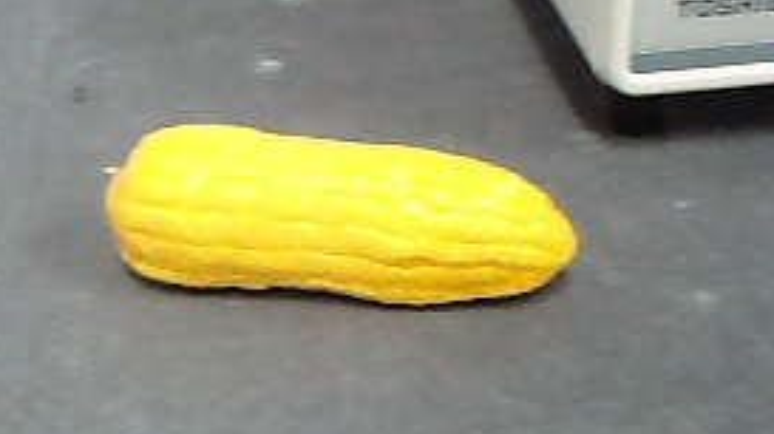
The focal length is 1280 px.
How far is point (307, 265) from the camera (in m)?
0.361
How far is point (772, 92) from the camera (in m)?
0.470
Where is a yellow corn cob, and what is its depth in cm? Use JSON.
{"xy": [216, 202], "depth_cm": 35.9}
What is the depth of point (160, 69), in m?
0.521
